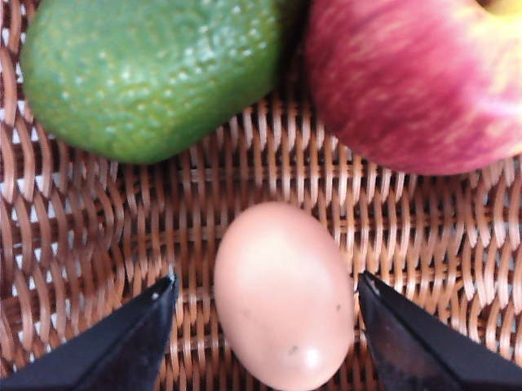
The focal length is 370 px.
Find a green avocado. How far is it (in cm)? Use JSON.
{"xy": [156, 68], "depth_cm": 8.5}
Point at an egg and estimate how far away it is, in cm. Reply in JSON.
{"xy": [285, 296], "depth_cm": 10.5}
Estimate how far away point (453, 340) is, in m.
0.083
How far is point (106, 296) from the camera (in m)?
0.135
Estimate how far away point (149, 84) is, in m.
0.087
